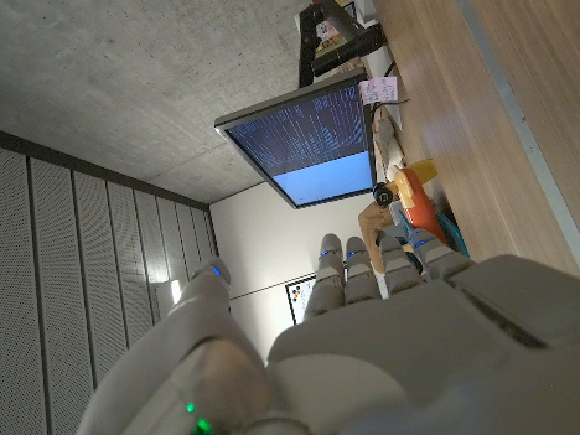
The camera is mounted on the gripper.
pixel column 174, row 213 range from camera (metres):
2.204
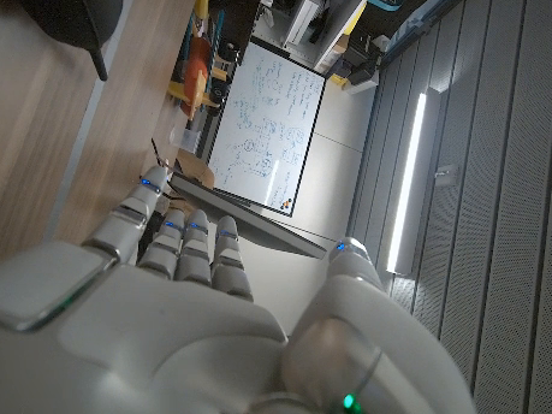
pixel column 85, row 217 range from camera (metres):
0.295
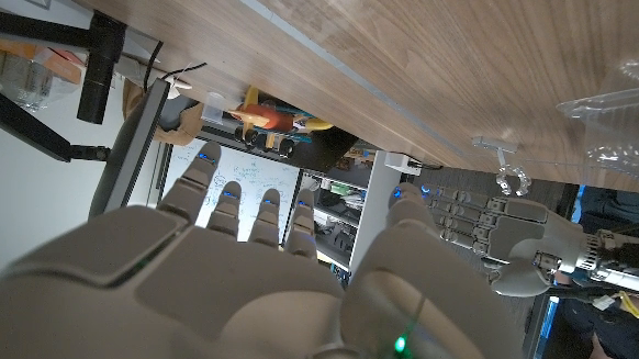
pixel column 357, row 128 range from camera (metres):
0.678
